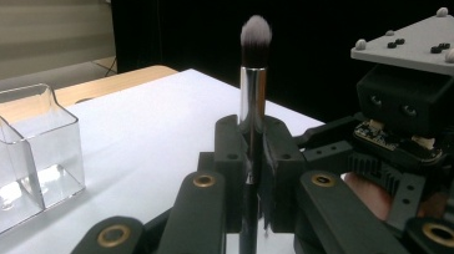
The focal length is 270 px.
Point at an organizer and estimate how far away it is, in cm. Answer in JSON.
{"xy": [20, 172], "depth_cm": 21.8}
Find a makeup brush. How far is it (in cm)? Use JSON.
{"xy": [256, 35], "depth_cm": 8.1}
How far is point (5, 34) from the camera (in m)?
1.244
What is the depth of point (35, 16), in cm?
131.6
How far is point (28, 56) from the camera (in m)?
1.364
